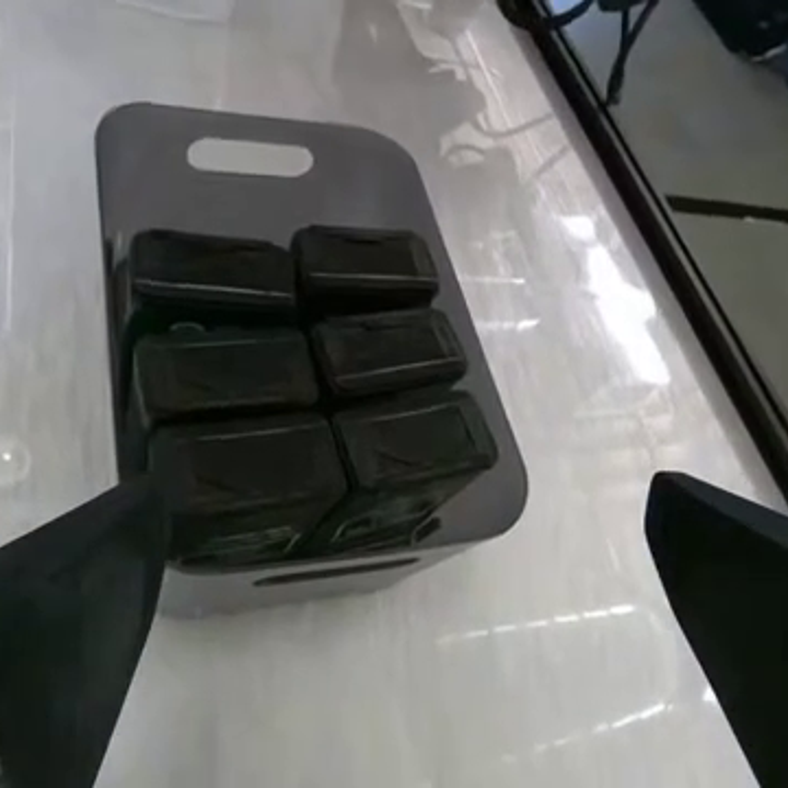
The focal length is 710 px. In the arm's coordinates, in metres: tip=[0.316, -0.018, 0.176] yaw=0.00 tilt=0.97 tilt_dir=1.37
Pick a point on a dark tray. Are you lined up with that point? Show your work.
Dark tray: at (255, 154)
Going straight down, the gripper lands at: (238, 715)
Offset right in the picture ≈ -0.025 m, after correcting for the viewing angle (in raw pixels, the point is right of the landing spot)
Offset up in the picture ≈ 0.218 m
Picture right, in the arm's axes = (cos(yaw), sin(yaw)) = (cos(0.00), sin(0.00)) = (1.000, 0.000)
Picture up, in the arm's axes = (-sin(yaw), cos(yaw)) = (0.000, 1.000)
Move = offset right × picture right + offset up × picture up = -0.025 × (1.000, 0.000) + 0.218 × (0.000, 1.000) = (-0.025, 0.218) m
Target = tip + move = (0.316, -0.018) + (-0.025, 0.218) = (0.291, 0.200) m
Length of the move = √((-0.025)² + 0.218²) = 0.219 m
Lined up (within 0.02 m)? 0.219 ≥ 0.02, so no
